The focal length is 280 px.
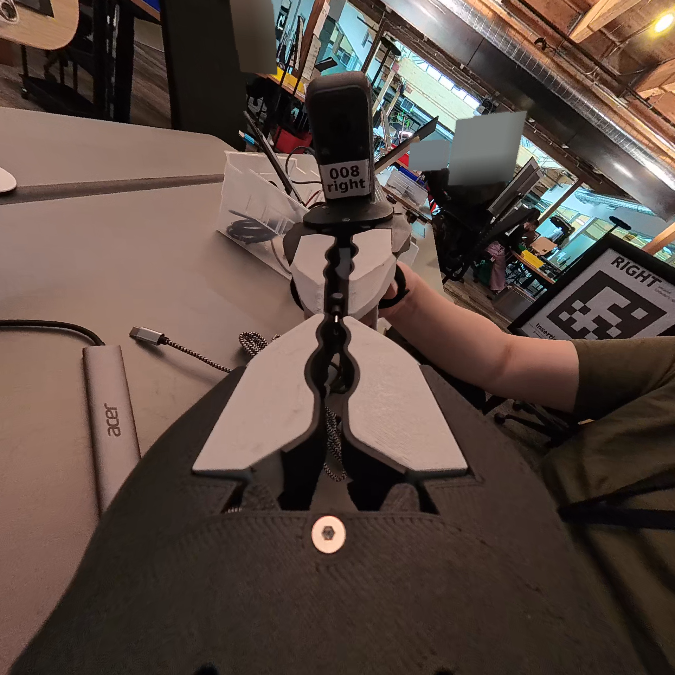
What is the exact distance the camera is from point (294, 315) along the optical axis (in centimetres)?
35.9

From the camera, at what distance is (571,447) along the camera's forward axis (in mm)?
396

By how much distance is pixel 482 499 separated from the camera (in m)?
0.059

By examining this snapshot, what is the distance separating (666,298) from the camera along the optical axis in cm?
58.6

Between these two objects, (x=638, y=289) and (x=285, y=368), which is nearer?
(x=285, y=368)

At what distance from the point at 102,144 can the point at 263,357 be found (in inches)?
20.59

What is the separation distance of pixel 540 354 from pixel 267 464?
17.21 inches

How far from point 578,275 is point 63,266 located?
3.134 feet

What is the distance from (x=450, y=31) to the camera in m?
4.474

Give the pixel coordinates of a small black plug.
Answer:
(336, 308)

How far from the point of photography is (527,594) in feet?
0.141

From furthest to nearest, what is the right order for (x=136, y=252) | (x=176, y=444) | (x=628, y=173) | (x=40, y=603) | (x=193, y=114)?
(x=628, y=173) > (x=193, y=114) > (x=136, y=252) > (x=40, y=603) > (x=176, y=444)

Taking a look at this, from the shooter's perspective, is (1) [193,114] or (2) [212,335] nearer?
(2) [212,335]

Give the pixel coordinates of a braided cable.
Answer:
(182, 348)

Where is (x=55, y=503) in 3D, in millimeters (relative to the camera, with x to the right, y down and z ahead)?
(-143, 84, 143)

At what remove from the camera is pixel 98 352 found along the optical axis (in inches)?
7.77

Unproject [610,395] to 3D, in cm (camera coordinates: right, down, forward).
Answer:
(34.9, 7.4, 36.3)

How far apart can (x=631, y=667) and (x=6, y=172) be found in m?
0.710

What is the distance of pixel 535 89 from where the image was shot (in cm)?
458.7
